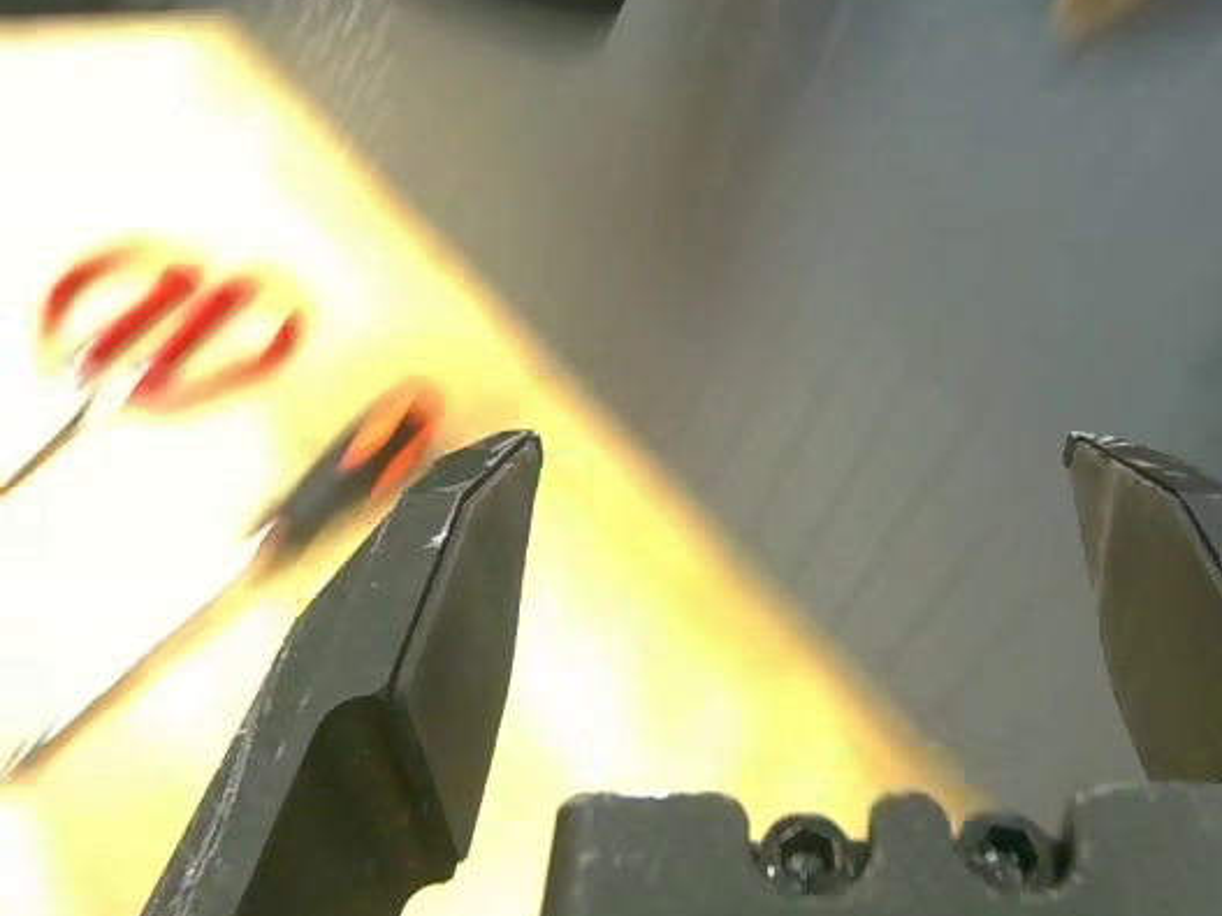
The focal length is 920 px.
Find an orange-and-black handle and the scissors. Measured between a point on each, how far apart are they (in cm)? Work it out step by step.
Orange-and-black handle: pixel (379, 453), depth ≈ 35.2 cm
Scissors: pixel (182, 295), depth ≈ 39.5 cm
Gap in the image plane ≈ 12.2 cm
Depth gap = 39.5 - 35.2 = 4.3 cm
Distance = √(gap in the image plane² + depth gap²) = √(12.2² + 4.3²) = 12.9 cm
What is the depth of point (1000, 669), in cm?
30.2
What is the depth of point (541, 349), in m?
0.432
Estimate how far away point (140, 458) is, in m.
0.331
